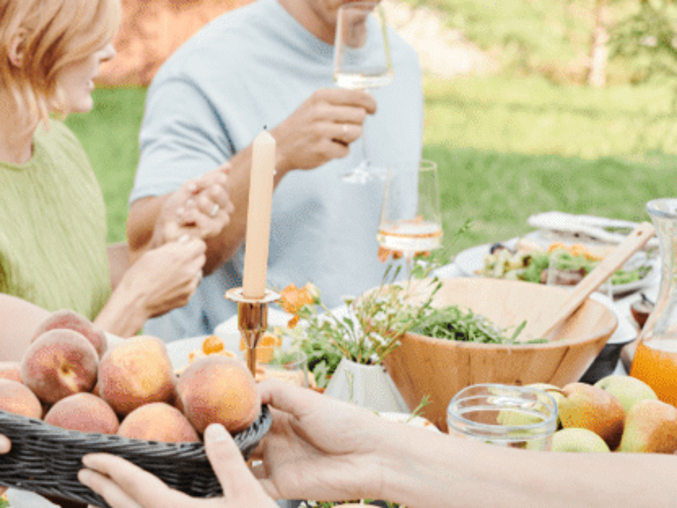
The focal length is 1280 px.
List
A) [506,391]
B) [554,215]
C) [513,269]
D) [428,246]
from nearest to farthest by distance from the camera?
[506,391] < [428,246] < [513,269] < [554,215]

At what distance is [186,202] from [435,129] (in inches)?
249

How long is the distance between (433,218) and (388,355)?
56 centimetres

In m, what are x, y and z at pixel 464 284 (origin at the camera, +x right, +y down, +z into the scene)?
(0.25, 0.06, 2.53)

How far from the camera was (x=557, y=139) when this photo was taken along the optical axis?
9179 mm

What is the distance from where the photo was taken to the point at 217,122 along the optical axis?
3.65 m

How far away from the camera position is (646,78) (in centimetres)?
723

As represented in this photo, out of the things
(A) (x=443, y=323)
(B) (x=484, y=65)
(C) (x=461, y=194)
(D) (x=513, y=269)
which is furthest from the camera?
(B) (x=484, y=65)

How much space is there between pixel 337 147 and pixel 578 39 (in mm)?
7888

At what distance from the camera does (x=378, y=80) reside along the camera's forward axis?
3119mm

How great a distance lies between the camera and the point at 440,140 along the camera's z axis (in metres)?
9.03

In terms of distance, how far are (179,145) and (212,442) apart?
2.21 metres

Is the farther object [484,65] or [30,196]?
[484,65]

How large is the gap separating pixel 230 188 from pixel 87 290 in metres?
0.47

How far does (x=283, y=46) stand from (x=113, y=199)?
3.91 metres

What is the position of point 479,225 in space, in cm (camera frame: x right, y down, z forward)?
(77, -16, 705)

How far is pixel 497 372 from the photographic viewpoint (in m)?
2.10

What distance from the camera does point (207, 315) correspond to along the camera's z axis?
3.55 m

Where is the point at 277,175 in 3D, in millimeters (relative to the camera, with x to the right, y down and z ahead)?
(-160, -206, 3318)

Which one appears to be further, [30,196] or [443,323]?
[30,196]

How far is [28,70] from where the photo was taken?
2896 millimetres

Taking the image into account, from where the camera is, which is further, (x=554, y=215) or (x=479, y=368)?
(x=554, y=215)

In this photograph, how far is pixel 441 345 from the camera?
2085mm
